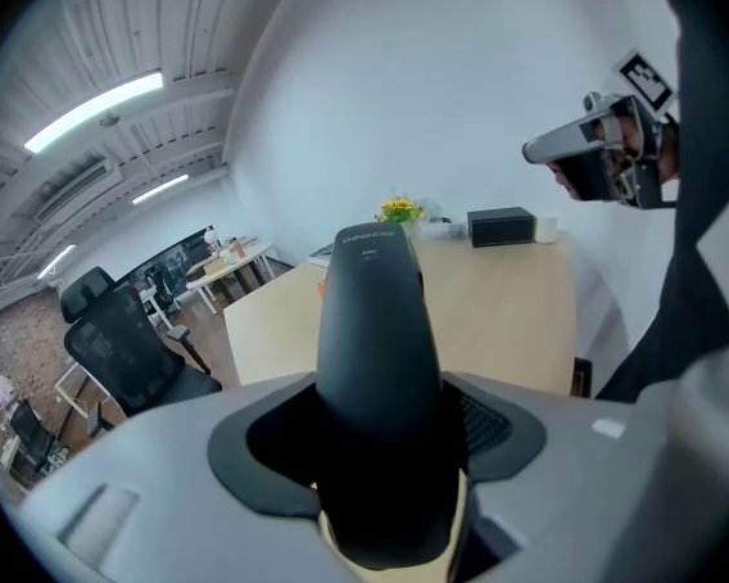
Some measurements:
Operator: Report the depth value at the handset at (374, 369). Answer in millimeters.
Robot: 88 millimeters.
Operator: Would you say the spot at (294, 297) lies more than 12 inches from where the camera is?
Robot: Yes.
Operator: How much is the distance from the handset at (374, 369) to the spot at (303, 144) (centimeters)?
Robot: 183 centimeters.
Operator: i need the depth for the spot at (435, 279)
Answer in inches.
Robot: 19 inches.
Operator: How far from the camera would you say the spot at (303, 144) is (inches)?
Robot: 52 inches.
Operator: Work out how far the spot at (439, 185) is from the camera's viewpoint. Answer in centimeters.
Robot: 79 centimeters.
